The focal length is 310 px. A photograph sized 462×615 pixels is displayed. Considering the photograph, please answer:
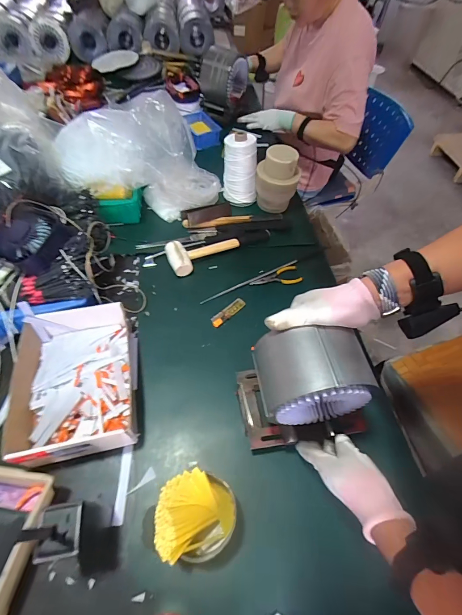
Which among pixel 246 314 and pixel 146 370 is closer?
pixel 146 370

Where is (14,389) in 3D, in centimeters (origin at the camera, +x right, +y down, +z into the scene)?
(-36.6, 13.9, 52.1)

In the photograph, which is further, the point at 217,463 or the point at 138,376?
the point at 138,376

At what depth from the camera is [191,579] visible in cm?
42.1

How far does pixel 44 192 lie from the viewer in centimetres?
64.6

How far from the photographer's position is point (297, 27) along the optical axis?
3.426 ft

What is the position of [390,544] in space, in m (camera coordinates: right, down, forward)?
(0.163, 0.243, 0.316)

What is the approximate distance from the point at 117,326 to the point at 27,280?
17.9 centimetres

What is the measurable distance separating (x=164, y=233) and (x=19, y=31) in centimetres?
146.2

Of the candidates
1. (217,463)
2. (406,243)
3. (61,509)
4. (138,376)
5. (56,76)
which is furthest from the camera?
(406,243)

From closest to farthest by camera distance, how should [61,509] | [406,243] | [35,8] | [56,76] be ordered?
[61,509], [56,76], [35,8], [406,243]

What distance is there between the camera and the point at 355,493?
36.7 centimetres

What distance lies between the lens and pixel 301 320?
1.336 ft

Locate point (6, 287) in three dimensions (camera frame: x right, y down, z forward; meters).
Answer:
(-0.414, -0.037, 0.569)

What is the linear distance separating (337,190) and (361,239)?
0.655 metres

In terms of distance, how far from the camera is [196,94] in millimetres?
1293

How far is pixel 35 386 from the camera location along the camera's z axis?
1.739 ft

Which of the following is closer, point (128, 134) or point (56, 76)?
point (128, 134)

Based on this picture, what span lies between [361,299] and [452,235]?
0.142m

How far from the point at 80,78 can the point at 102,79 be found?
136 millimetres

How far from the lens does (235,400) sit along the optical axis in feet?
1.869

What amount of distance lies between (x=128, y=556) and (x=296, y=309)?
42.0 centimetres

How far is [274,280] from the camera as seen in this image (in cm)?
71.9
